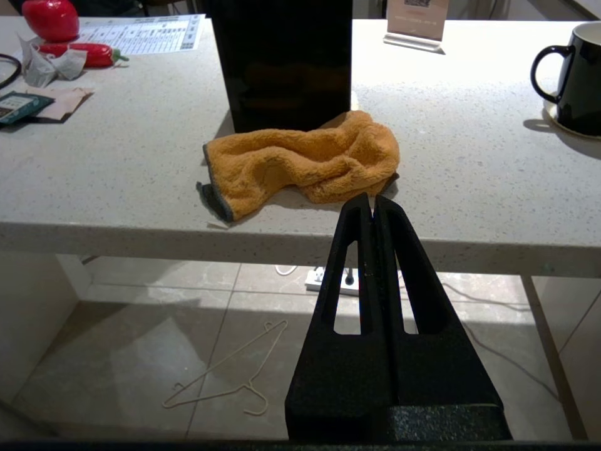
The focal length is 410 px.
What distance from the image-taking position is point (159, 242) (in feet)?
1.180

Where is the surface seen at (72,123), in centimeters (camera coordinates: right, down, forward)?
(-27.3, -12.3, 51.3)

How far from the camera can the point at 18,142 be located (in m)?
0.483

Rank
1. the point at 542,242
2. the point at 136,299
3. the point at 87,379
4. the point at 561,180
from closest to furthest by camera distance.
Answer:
the point at 542,242 < the point at 561,180 < the point at 87,379 < the point at 136,299

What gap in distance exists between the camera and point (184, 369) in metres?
1.343

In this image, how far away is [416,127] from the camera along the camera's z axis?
0.467m

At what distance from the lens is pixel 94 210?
38.0cm

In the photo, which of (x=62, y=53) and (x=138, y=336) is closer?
(x=62, y=53)

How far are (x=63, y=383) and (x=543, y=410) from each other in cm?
149.9

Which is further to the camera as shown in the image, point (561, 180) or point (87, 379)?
point (87, 379)

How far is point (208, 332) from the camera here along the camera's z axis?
1435 mm

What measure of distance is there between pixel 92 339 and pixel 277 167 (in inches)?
54.59

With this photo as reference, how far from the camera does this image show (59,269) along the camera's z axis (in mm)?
1515

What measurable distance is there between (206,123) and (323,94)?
153mm

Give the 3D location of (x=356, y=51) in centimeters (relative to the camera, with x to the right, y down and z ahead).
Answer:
(9.1, -28.2, 65.3)

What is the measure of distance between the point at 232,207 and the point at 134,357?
1.248 metres

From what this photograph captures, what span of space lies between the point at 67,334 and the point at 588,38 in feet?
5.504

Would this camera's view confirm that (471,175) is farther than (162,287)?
No

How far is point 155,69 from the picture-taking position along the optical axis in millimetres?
633

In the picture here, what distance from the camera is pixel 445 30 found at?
28.13 inches

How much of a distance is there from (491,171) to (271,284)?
4.087 ft

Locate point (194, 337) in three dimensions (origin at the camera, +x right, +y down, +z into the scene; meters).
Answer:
(-0.361, 0.384, 1.425)

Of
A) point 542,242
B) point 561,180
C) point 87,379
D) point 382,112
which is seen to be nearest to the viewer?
point 542,242
